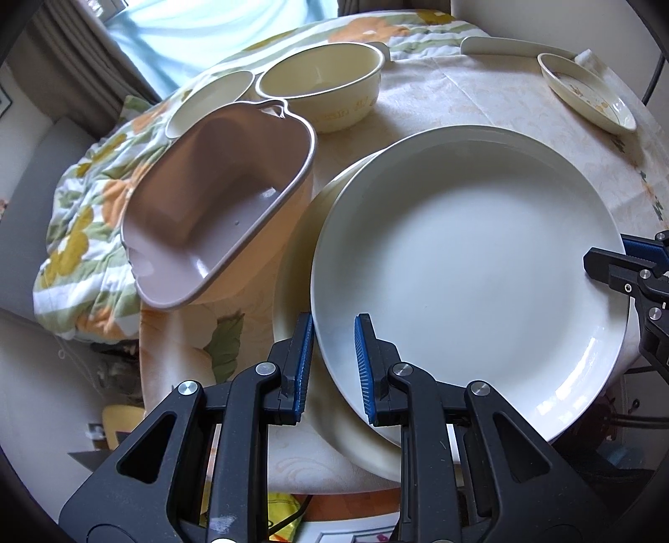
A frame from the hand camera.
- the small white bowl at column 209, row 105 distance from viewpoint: 24.3 centimetres
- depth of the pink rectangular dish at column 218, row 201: 21.4 centimetres
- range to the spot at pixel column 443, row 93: 21.3 centimetres
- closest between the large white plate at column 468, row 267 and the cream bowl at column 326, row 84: the large white plate
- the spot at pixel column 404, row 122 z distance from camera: 20.5 centimetres
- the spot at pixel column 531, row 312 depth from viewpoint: 11.0 centimetres
